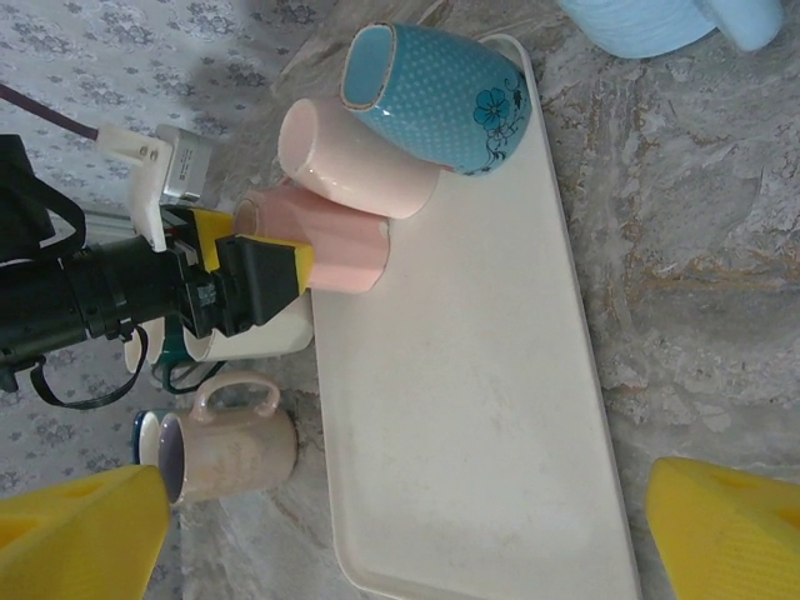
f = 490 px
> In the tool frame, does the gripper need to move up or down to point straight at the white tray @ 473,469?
down
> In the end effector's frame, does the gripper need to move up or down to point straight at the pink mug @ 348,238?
down
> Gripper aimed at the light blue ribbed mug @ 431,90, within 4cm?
no
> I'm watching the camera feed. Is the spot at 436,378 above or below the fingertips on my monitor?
above
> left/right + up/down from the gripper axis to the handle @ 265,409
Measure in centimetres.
left 14.0cm; down 24.4cm
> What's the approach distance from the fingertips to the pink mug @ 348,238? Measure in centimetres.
~30.8cm
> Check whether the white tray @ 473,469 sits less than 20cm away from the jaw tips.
no
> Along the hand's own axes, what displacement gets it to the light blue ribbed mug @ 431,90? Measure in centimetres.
right 1.7cm; up 6.2cm; forward 22.8cm
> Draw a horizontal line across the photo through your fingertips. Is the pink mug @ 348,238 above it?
yes
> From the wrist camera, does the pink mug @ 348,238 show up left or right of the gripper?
left
